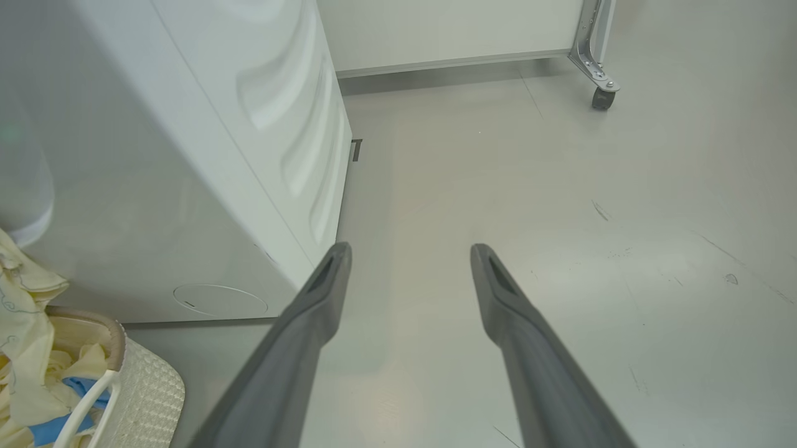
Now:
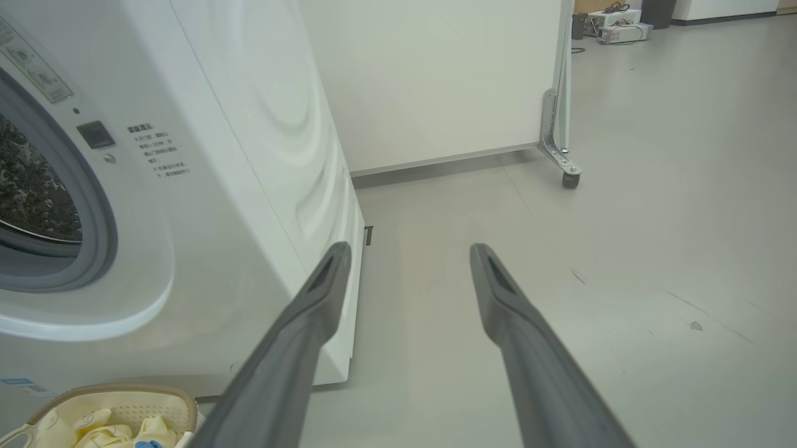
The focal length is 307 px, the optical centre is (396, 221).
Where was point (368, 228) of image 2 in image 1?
[356, 141]
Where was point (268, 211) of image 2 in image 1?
[176, 74]
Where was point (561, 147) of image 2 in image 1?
[597, 57]
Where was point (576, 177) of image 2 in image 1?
[611, 95]
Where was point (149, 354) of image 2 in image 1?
[68, 275]
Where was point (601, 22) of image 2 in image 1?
out of view
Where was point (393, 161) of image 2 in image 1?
[390, 59]
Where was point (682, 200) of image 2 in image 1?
[730, 133]
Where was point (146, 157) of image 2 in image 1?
out of view
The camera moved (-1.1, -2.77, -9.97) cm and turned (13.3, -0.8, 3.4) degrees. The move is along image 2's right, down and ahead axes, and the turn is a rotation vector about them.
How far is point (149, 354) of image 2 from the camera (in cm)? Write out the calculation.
In image 1: (68, 275)
Lens distortion: too large to triangulate
Depth: about 38.0 cm
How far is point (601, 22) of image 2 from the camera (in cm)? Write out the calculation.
In image 1: out of view, so can't triangulate
Depth: about 200.4 cm
